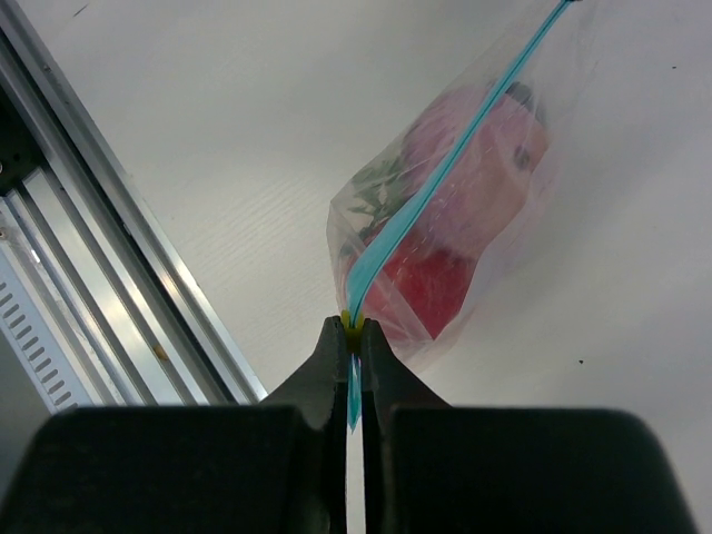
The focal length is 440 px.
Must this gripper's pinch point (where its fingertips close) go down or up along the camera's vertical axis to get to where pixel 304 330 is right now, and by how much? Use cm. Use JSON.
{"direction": "down", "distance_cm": 2.4}

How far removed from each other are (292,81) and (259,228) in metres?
0.110

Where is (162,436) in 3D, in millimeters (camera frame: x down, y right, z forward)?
(13, -15, 33)

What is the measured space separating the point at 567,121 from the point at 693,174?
0.085 m

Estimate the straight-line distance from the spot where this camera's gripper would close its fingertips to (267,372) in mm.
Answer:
199

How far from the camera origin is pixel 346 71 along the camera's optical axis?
31.1 centimetres

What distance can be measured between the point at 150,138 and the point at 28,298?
0.171m

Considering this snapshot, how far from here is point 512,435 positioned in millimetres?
33

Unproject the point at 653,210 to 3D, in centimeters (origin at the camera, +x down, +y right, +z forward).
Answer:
(-4.0, 19.0, 28.0)

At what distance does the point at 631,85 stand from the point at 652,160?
51 mm

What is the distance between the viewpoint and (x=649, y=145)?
27.9 centimetres

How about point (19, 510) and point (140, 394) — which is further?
point (140, 394)

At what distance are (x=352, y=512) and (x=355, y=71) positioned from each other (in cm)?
28.9

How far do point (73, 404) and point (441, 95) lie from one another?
376 millimetres

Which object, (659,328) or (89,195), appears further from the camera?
(89,195)

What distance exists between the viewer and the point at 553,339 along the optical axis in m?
0.292

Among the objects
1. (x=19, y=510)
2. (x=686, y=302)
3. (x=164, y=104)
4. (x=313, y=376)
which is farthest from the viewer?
(x=164, y=104)

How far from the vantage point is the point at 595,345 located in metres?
0.288

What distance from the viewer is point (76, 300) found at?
353 millimetres

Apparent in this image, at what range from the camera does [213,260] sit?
1.091ft

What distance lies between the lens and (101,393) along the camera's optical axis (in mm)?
350

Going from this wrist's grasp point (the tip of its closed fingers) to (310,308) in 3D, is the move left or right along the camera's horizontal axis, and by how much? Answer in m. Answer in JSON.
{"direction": "left", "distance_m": 0.035}

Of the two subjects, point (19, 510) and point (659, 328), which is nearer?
point (19, 510)

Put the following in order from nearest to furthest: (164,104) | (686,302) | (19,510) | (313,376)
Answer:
1. (19,510)
2. (313,376)
3. (686,302)
4. (164,104)

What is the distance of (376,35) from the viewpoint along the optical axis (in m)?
0.307

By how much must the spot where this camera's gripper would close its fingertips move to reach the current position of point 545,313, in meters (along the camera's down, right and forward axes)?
(0.009, 0.127, 0.144)

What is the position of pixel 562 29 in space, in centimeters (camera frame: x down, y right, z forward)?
(-16.1, 13.4, 28.6)
